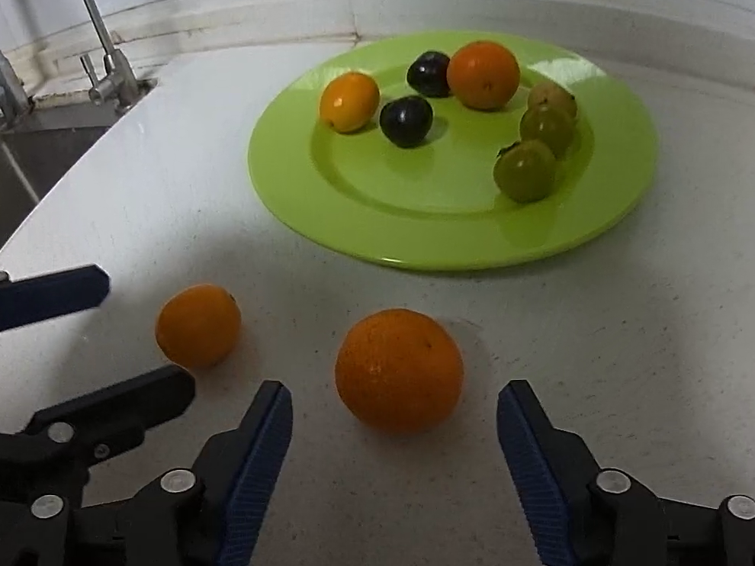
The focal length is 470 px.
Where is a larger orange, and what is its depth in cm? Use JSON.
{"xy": [399, 371], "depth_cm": 13.2}
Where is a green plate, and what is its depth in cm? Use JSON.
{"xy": [602, 213], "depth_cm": 18.1}
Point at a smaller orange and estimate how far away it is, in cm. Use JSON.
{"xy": [199, 325], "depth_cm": 16.1}
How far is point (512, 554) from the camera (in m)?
0.120
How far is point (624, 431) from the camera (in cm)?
14.0
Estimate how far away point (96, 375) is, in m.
0.178
